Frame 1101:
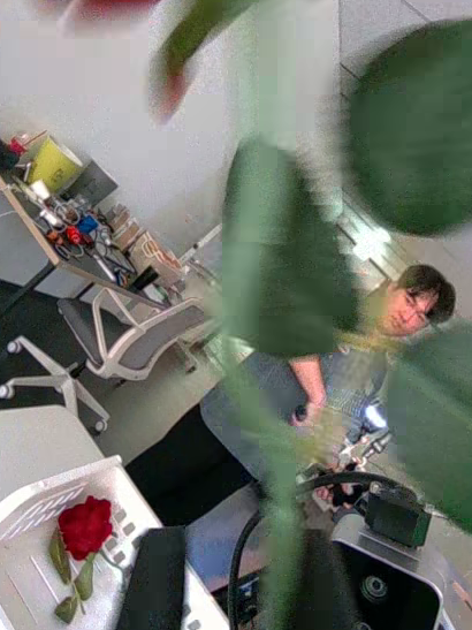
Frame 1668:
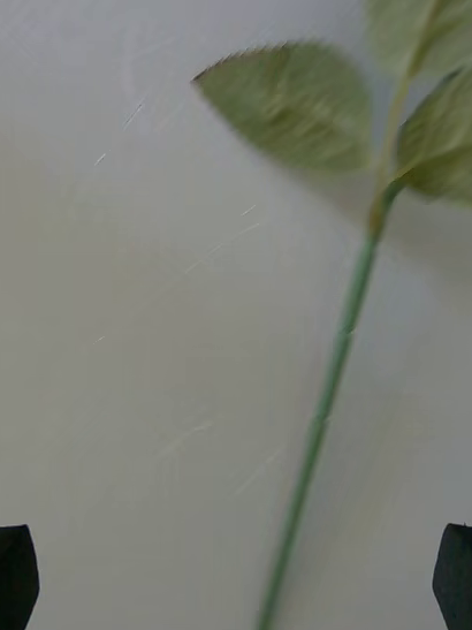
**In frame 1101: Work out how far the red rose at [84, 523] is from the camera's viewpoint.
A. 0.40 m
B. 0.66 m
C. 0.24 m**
B

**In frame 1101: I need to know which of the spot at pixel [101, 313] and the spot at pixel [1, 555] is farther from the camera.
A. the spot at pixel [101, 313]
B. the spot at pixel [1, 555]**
A

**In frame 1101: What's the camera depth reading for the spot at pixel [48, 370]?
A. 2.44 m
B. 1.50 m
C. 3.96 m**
A

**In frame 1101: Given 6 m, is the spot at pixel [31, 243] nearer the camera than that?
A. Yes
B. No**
A

